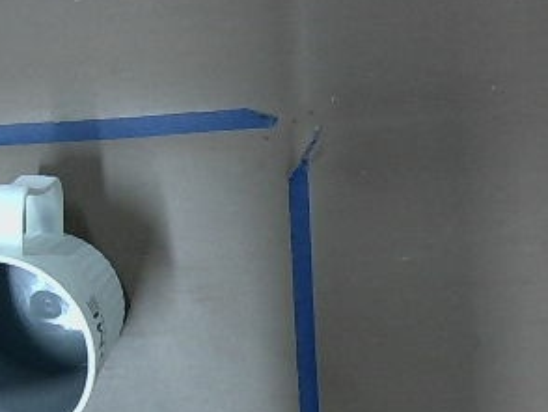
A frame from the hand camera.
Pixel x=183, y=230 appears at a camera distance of 17.0 inches.
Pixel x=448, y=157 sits 16.8 inches from the camera.
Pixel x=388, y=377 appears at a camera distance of 17.5 inches.
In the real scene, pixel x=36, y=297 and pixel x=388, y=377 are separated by 7.3 inches, point to point.
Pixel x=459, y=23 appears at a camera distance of 16.4 inches.
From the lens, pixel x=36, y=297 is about 17.2 inches away.
